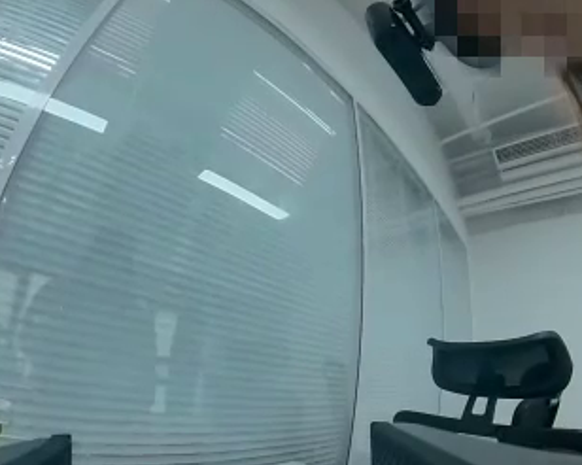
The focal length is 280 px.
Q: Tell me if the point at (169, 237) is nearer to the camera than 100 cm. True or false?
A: True.
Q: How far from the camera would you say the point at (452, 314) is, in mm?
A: 2048
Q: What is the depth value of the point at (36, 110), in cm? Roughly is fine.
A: 40
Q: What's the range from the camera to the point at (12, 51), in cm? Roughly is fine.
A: 39
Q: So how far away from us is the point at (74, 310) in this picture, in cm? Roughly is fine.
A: 38
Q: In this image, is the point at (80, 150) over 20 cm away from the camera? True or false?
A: True.
